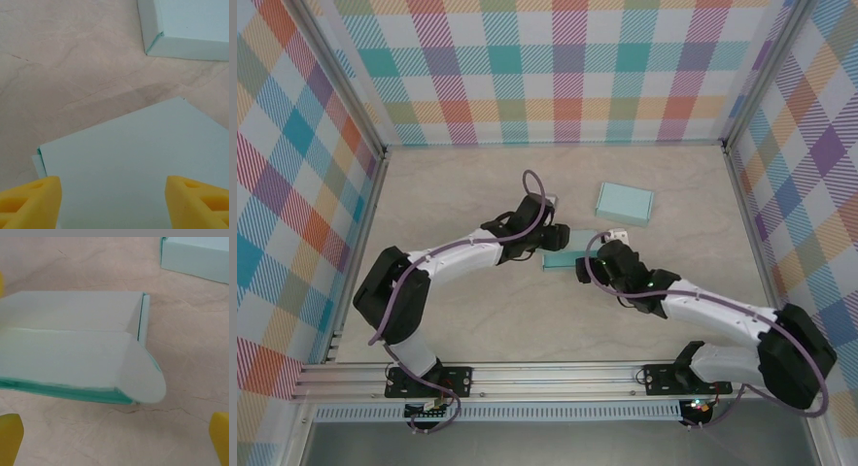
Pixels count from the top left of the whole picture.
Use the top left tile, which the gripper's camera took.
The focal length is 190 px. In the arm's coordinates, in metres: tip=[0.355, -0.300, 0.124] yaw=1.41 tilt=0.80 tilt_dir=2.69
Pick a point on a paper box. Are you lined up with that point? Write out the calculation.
Paper box: pixel (152, 162)
Spot straight below the gripper: (97, 182)
Error right in the picture ≈ 0.043 m
Error up in the picture ≈ 0.014 m
Picture right, in the arm's axes = (cos(yaw), sin(yaw)) = (cos(1.41), sin(1.41)) = (0.160, 0.987)
Picture up, in the arm's axes = (-sin(yaw), cos(yaw)) = (-0.987, 0.160)
Move = error right · picture right + error up · picture up = 0.043 · (0.160, 0.987) + 0.014 · (-0.987, 0.160) = (-0.007, 0.045) m
New position = tip + move = (0.355, -0.300) + (-0.007, 0.045) = (0.348, -0.255) m
Length of the move = √((-0.007)² + 0.045²) = 0.046 m
Lined up (within 0.02 m)? 0.046 ≥ 0.02, so no
